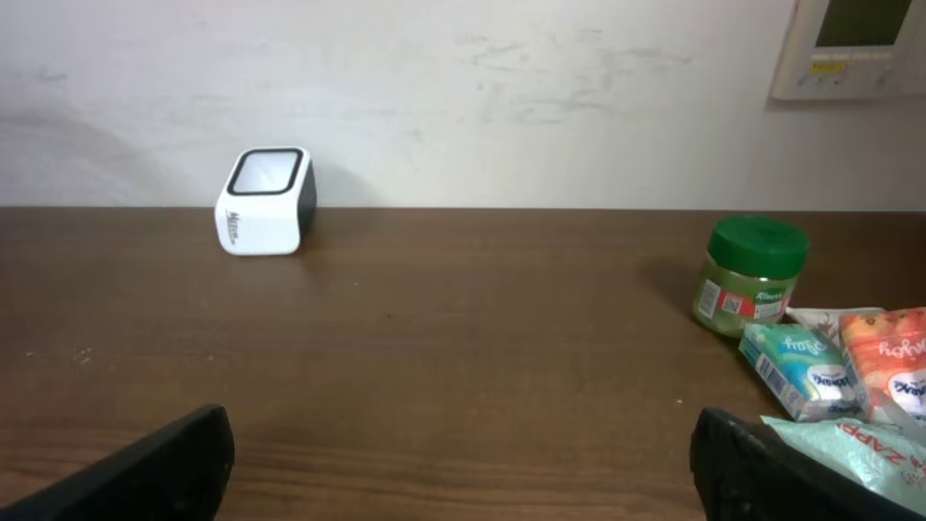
How should I move, left or right, to get my gripper in line with the green-lidded jar?

Going by the photo, right.

How far into the scene is the orange packet @ (883, 335), counting from the camera? Round it.

It's about 0.29m away.

Is the orange packet @ (883, 335) on the left or right of the gripper as seen in the photo?

right

remaining TCP advance to the teal tissue packet @ (792, 355)? Round it.

That'd be 0.19m.

Is the teal tissue packet @ (792, 355) to the gripper's left or to its right?

Pretty sure it's right.

Tell me whether the jaws would still fall short of the green-lidded jar once pushed 0.5m along their axis.

No

